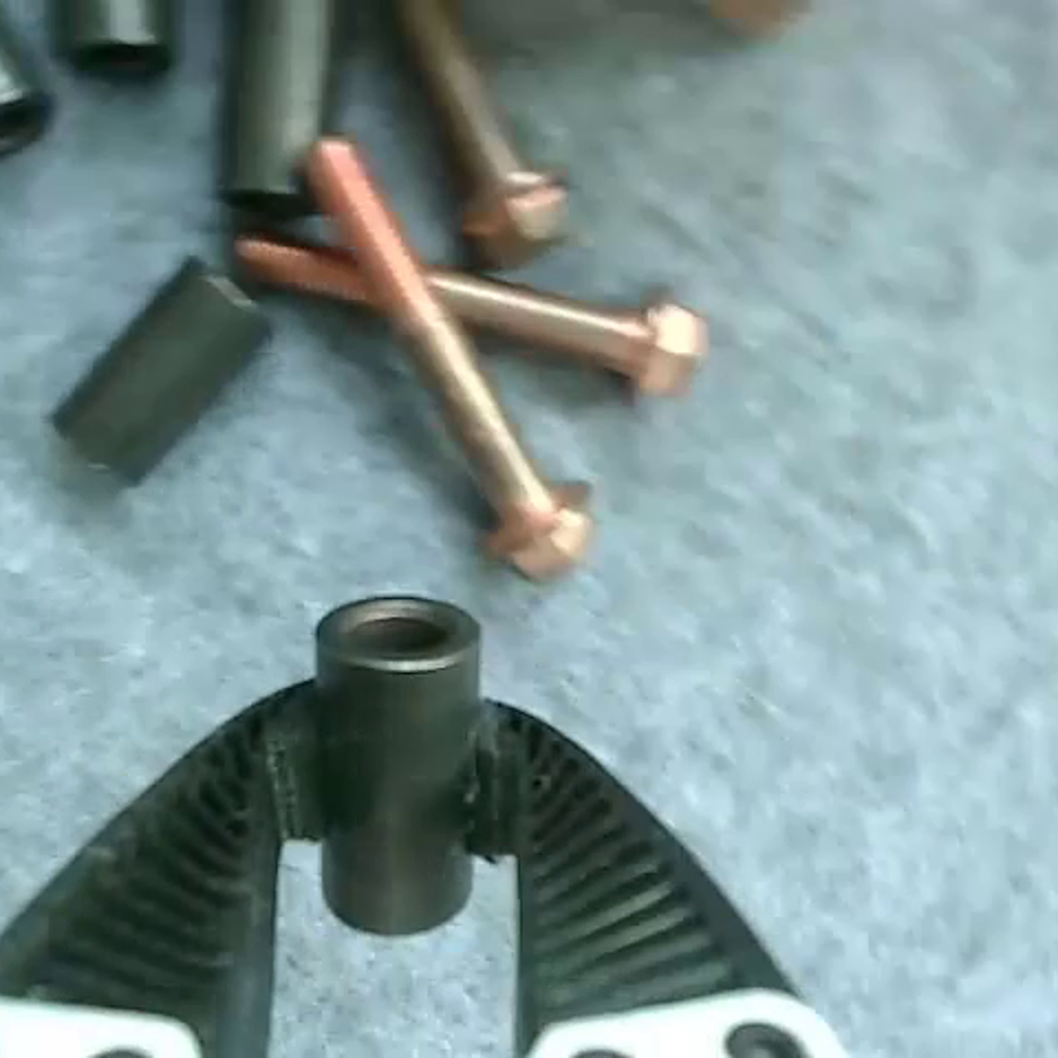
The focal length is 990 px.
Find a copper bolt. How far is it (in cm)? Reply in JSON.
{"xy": [547, 527], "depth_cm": 15.6}
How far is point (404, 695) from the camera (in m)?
0.104
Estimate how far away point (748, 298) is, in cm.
16.7
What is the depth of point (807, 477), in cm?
17.1
